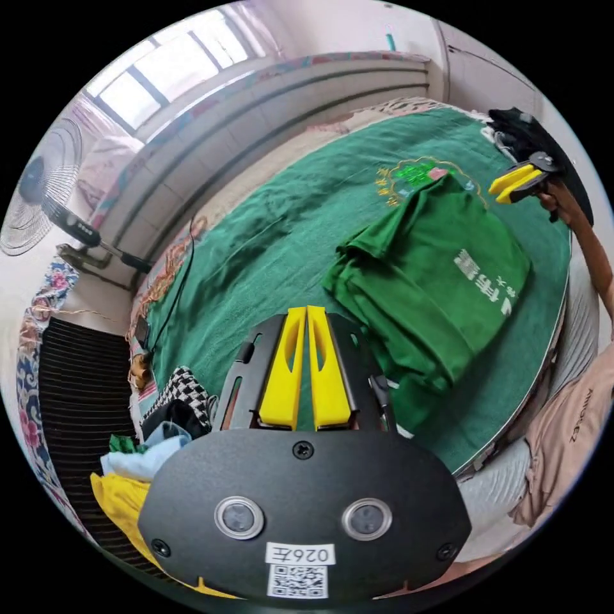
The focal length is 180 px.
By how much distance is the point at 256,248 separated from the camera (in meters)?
0.45

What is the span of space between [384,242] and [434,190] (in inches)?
9.67

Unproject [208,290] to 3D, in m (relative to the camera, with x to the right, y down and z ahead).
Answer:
(-0.288, -0.066, 0.466)

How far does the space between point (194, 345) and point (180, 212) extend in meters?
1.08

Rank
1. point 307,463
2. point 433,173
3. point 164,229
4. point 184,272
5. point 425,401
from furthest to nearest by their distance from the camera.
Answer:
1. point 164,229
2. point 184,272
3. point 433,173
4. point 425,401
5. point 307,463

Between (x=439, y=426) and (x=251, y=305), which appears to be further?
(x=251, y=305)

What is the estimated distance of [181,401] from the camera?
0.27m

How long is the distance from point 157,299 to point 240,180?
57.2cm

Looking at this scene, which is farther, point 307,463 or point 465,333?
point 465,333

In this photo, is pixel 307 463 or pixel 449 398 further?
pixel 449 398

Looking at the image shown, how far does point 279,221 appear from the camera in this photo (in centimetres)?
44.3

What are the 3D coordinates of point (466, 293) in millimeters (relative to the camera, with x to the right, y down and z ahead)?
(289, -37, 253)

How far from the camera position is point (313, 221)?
0.42 m

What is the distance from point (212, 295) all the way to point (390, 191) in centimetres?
55.6

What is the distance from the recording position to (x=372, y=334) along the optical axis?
29.2 cm

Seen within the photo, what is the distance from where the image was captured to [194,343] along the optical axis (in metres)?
0.45

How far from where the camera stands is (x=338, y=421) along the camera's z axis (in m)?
0.06

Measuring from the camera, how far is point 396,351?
0.826 feet

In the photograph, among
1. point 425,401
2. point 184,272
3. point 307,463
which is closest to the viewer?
point 307,463

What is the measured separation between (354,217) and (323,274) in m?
0.17

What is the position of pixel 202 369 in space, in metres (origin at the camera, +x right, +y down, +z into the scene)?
(-0.283, 0.147, 0.416)

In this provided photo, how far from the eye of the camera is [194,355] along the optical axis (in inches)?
17.17

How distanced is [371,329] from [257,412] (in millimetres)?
252
